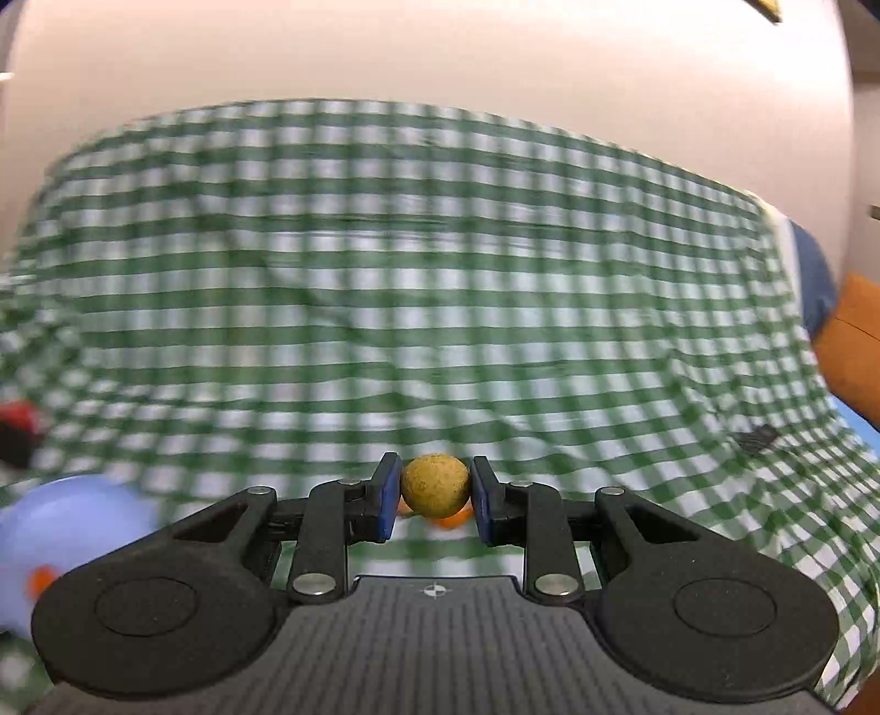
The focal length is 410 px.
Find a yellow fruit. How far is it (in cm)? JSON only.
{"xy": [435, 485], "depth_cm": 13.0}
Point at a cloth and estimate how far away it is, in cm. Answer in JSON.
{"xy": [276, 293], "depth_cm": 56.1}
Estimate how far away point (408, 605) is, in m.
0.05
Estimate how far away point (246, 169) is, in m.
0.53
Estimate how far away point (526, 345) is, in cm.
61.1
